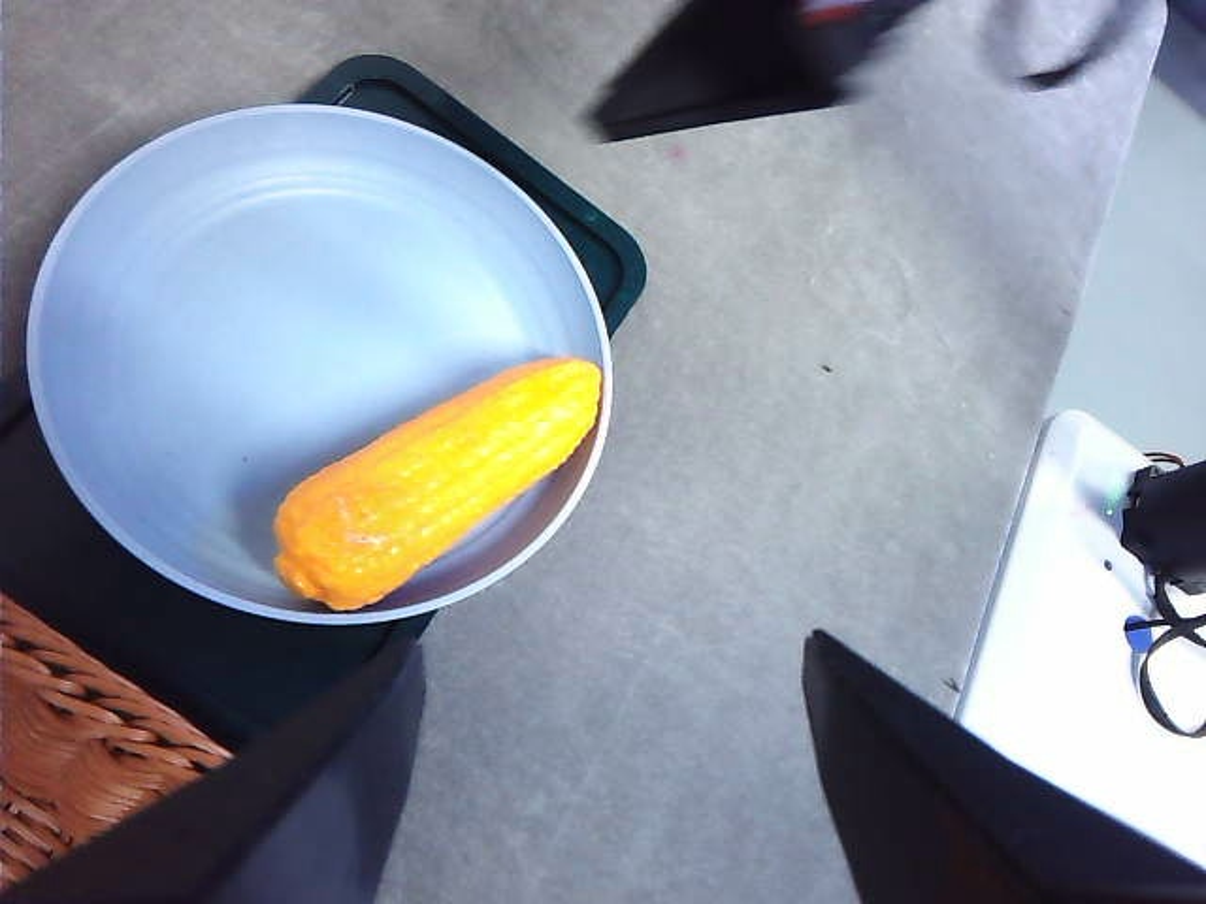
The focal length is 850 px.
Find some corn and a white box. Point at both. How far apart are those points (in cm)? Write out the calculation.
Corn: at (438, 483), depth: about 28.0 cm
White box: at (1075, 603), depth: about 44.7 cm
Offset in the image plane: about 30.4 cm
Depth offset = 44.7 - 28.0 = 16.7 cm
Total distance = sqrt(offset in the image plane^2 + depth offset^2) = sqrt(30.4^2 + 16.7^2) = 34.7 cm
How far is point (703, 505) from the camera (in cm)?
38.2
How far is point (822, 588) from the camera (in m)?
0.393
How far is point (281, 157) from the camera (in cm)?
33.3
